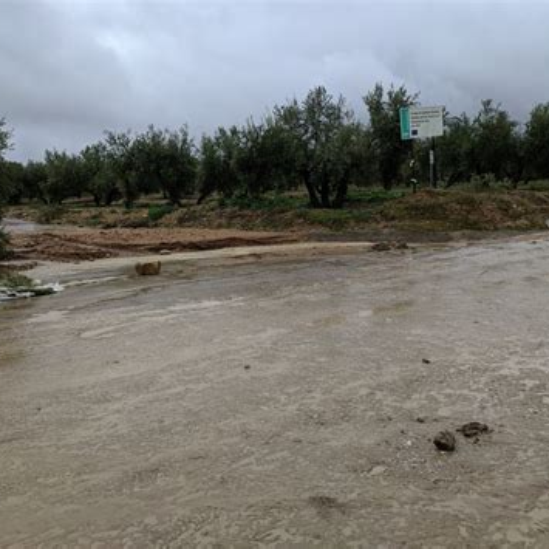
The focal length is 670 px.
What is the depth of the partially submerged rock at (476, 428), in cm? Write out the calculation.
Endpoints: (456, 430), (491, 430)
Real span ≈ 29.3 cm
Apparent span = 491 - 456 = 35 px
Depth = focal length × real span / apparent span = 670 × 29.3 / 35 = 560.9 cm
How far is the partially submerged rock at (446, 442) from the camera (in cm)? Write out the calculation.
Endpoints: (432, 441), (456, 441)
Real span ≈ 18.9 cm
Apparent span = 456 - 432 = 24 px
Depth = focal length × real span / apparent span = 670 × 18.9 / 24 = 527.6 cm
